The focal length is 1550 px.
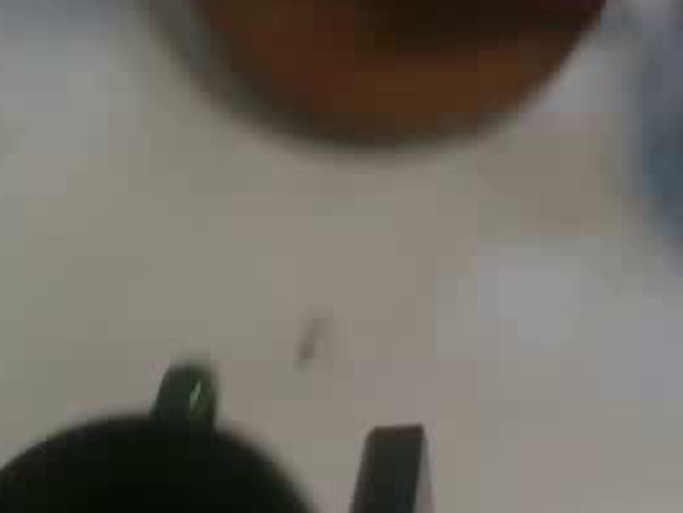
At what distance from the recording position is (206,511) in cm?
40.2

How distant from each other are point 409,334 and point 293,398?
4.1 cm

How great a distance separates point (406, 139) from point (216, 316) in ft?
0.286

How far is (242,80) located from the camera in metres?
0.512

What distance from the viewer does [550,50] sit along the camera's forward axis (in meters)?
0.517

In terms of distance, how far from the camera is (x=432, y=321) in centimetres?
48.2

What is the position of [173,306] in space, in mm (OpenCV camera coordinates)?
(-51, 15, 478)

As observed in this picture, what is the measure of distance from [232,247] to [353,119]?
0.057 meters

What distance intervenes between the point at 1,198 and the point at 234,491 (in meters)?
0.148

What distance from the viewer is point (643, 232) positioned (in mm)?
499

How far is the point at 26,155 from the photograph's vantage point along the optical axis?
1.631ft

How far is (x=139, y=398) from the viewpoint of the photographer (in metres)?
0.465

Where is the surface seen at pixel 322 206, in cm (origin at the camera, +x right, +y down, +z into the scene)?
(-0.6, -1.6, 49.7)

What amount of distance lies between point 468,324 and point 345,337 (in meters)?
0.039

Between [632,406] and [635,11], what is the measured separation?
150 millimetres

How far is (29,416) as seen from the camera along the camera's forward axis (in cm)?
46.0

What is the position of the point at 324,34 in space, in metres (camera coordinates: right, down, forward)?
(-0.006, -0.074, 0.513)

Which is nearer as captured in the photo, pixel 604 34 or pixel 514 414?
pixel 514 414

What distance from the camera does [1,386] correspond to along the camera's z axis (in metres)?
0.464
